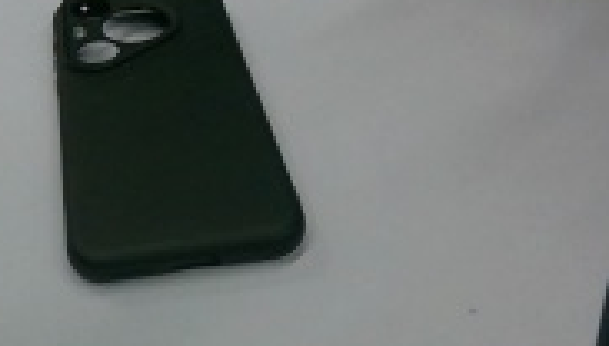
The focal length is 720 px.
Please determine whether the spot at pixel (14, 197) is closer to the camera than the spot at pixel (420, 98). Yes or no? yes
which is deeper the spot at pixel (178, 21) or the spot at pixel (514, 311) the spot at pixel (178, 21)
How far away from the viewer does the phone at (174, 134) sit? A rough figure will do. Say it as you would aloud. two hundred sixty-five millimetres
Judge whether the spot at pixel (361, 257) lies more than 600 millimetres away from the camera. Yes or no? no
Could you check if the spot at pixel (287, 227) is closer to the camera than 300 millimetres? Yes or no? yes
